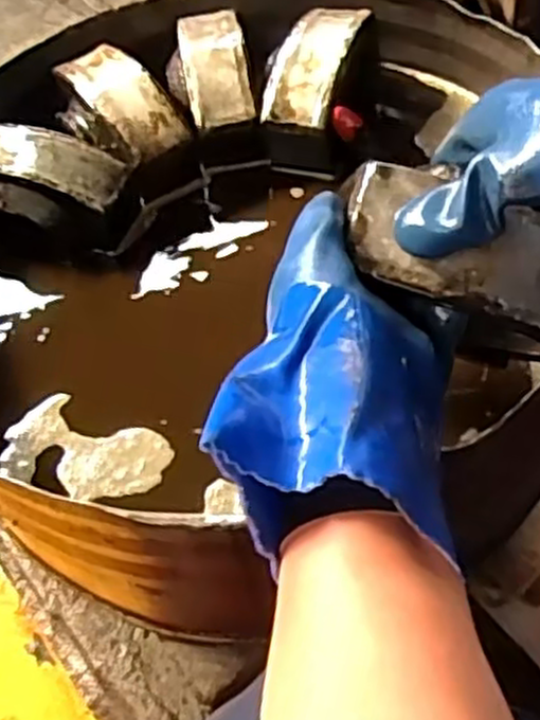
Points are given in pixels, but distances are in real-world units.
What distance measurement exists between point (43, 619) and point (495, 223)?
27.24 inches

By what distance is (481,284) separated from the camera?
1.320 feet

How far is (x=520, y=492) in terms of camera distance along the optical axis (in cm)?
70.6

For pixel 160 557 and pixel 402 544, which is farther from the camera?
pixel 160 557

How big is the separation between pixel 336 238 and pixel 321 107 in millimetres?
345

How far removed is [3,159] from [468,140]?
42.4cm

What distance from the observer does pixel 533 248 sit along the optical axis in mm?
404

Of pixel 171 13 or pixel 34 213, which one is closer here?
pixel 34 213

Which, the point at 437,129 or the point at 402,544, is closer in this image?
the point at 402,544

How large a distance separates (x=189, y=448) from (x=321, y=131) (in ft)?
0.98

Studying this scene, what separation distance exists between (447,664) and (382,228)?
0.709ft

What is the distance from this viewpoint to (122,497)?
0.59 metres

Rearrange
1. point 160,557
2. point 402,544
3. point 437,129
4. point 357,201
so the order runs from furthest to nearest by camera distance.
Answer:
point 437,129
point 160,557
point 357,201
point 402,544

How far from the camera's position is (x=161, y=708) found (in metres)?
0.81

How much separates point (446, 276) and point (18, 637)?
68.0cm

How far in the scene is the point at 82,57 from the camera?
0.77 m

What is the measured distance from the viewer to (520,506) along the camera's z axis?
2.311ft

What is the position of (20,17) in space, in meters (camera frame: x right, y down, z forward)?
(-0.489, -0.672, 1.610)

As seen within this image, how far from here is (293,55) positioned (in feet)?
2.37

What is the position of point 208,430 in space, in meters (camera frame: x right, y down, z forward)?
(-0.022, 0.025, 0.296)

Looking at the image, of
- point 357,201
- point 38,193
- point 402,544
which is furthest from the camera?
point 38,193

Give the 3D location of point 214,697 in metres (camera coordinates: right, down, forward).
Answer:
(-0.040, 0.246, 0.624)

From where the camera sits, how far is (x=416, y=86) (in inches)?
32.98
